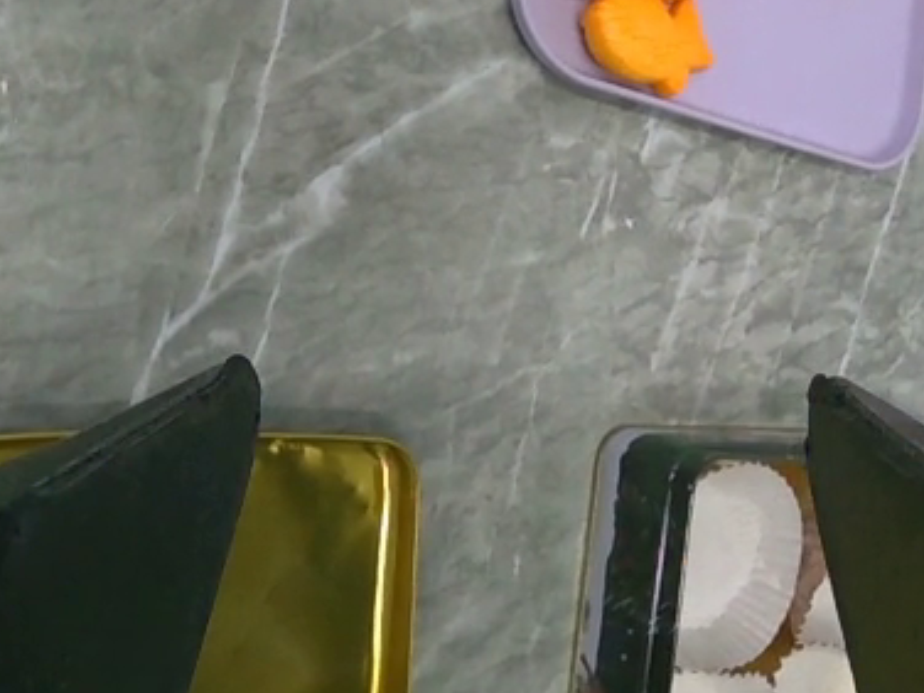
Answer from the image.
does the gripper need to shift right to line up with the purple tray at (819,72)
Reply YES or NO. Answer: YES
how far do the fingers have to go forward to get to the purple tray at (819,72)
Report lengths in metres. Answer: 0.259
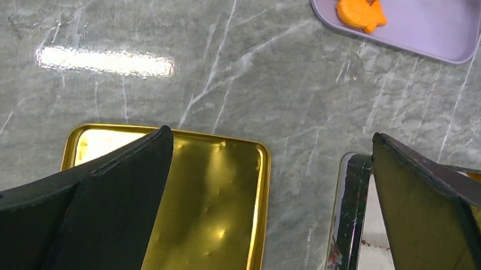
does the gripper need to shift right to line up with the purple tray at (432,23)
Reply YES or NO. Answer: YES
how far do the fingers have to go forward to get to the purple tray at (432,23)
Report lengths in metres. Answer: 0.252
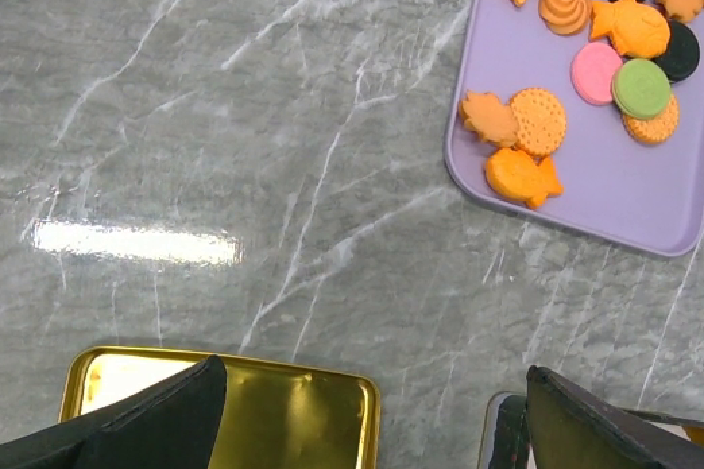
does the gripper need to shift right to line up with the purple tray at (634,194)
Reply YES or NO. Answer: YES
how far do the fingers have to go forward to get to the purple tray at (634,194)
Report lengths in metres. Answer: 0.247
